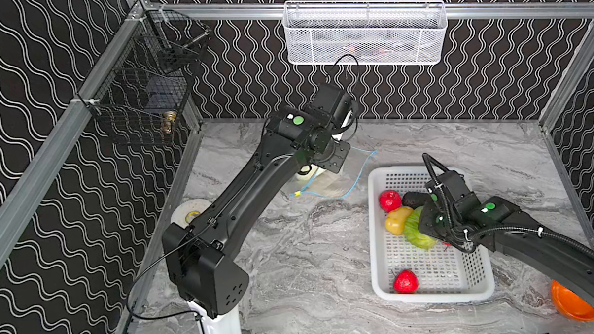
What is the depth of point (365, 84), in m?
1.167
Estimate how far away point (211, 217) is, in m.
0.475
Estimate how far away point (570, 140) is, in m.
1.147
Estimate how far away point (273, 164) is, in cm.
51.5
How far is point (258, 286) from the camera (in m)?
0.884
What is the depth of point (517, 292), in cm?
87.9
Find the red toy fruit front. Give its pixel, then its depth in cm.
(405, 282), 83.3 cm
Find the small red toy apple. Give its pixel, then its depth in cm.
(390, 200), 97.1 cm
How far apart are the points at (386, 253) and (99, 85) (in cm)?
73.8
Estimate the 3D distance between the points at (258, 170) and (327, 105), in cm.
16.9
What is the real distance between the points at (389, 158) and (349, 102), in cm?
52.2
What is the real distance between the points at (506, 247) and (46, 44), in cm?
85.5
